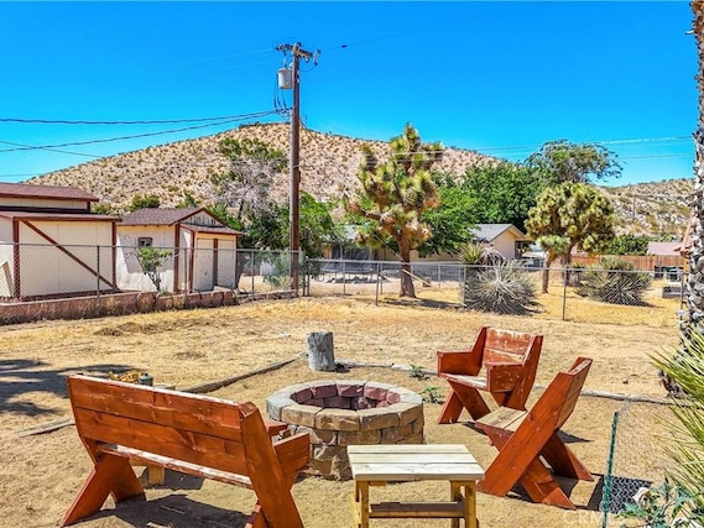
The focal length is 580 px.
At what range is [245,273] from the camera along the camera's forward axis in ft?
106

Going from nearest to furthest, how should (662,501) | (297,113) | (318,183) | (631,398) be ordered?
(662,501), (631,398), (297,113), (318,183)

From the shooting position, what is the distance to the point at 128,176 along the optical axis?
6123 centimetres

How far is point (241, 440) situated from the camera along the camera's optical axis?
3.08 m

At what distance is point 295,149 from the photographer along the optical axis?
75.0 feet

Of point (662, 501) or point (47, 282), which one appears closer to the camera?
point (662, 501)

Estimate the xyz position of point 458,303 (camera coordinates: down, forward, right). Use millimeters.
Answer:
(1474, 21625, 3959)

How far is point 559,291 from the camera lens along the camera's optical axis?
2916cm

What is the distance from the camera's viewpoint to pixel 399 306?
66.5 ft

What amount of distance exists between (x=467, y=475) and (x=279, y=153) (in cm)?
4387

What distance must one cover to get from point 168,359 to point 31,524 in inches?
248

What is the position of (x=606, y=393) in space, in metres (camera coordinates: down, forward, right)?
(1.68, 7.56, 3.29)

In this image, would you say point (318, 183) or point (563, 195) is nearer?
point (563, 195)

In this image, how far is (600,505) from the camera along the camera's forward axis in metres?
4.34

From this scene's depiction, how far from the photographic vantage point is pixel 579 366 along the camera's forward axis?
15.2ft

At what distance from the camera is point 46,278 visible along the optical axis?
18207mm

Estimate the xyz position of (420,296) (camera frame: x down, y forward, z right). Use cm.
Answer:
(134, 2412, 283)

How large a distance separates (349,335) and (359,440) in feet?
28.5

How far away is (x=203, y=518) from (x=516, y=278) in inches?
673

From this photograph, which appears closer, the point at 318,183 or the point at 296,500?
the point at 296,500

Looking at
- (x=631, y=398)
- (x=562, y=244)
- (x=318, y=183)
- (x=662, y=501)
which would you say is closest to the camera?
(x=662, y=501)

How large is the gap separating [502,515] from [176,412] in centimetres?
242

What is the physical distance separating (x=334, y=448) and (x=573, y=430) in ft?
9.74
